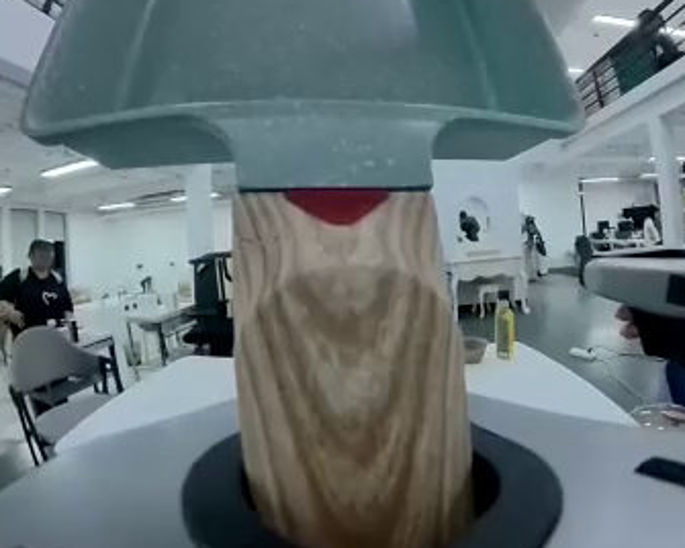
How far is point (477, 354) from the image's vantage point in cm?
86.4

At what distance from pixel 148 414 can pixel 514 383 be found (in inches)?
36.51

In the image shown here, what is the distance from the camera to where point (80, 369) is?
131.1cm

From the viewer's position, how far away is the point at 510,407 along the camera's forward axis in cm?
60.9

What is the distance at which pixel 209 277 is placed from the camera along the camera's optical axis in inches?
119.28

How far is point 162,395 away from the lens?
82.3 cm

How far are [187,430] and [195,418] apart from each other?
0.190 feet

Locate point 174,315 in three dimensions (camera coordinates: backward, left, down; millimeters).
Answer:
(-2901, 1656, 454)

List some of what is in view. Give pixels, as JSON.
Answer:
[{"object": "handle", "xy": [344, 367]}]

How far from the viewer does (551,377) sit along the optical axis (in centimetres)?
68.8

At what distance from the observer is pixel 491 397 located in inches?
26.13

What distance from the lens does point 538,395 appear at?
630 mm

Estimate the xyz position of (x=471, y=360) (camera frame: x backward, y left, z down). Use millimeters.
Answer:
(-869, -374, 264)

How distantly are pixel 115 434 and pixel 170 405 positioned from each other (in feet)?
0.567
